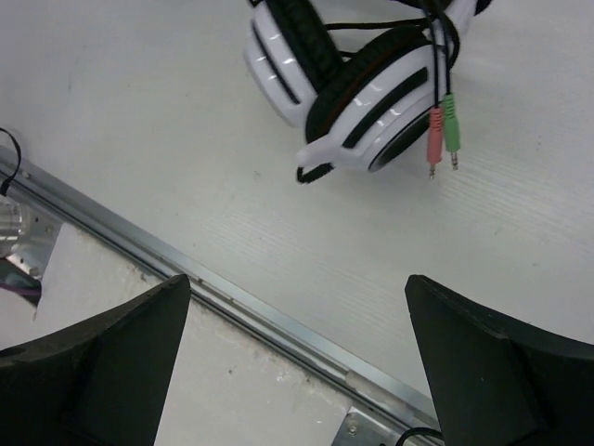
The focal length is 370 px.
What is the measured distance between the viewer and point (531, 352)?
71 millimetres

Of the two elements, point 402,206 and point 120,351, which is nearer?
point 120,351

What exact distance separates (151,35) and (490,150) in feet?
1.294

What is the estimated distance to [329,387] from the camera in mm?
349

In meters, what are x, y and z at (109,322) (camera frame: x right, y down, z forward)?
(-0.050, 0.026, 0.095)

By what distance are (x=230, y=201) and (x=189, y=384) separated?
0.205 m

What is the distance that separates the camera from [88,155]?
0.456 metres

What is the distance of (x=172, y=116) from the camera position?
418 millimetres

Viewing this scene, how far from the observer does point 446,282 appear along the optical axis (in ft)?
1.058

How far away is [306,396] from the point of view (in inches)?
13.92

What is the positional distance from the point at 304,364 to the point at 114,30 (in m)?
0.454

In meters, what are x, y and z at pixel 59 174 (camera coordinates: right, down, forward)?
(-0.315, -0.067, 0.470)

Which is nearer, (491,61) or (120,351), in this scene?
(120,351)

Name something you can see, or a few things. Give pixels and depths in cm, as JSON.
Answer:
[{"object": "headphones", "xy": [367, 88], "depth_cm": 20.9}]

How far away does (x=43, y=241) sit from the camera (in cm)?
46.7

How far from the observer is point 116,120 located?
0.443 meters

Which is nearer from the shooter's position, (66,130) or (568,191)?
(568,191)

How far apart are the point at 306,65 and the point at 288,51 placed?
14 mm
